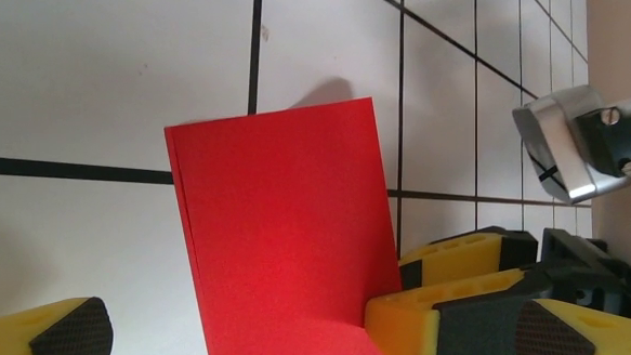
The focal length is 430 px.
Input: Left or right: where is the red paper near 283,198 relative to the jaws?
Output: Left, as far as I can tell.
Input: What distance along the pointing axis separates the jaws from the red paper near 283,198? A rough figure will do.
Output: 7 centimeters ahead.
